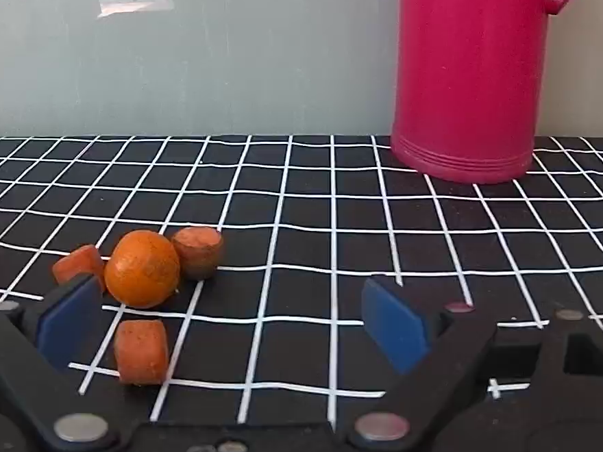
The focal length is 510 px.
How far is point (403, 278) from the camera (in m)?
0.273
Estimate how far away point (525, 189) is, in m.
0.351
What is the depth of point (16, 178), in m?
0.414
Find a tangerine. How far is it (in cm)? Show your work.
Pixel: (144, 265)
Opposite edges: (111, 253), (176, 286)
Apparent span = √((176 − 111)² + (286 − 253)²) = 73 px
Real span ≈ 3.7 cm
Depth = focal length × real span ÷ apparent span = 510 × 3.7 ÷ 73 = 25.8 cm
